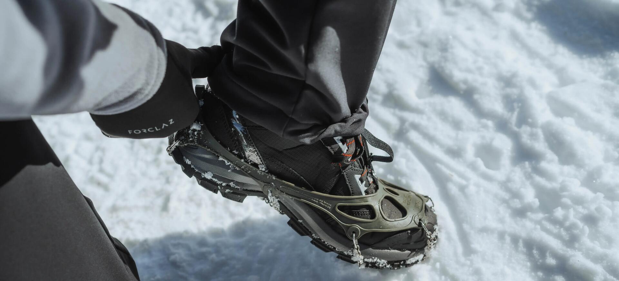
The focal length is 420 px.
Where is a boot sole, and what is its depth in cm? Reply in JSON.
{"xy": [252, 186], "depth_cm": 45.4}
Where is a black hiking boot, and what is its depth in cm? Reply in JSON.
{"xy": [309, 186], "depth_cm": 44.8}
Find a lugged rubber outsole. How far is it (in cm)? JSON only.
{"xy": [283, 209], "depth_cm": 47.0}
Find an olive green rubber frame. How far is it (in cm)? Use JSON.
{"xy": [319, 198], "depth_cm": 44.3}
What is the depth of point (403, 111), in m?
0.64
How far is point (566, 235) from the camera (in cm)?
48.5
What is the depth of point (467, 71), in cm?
65.4
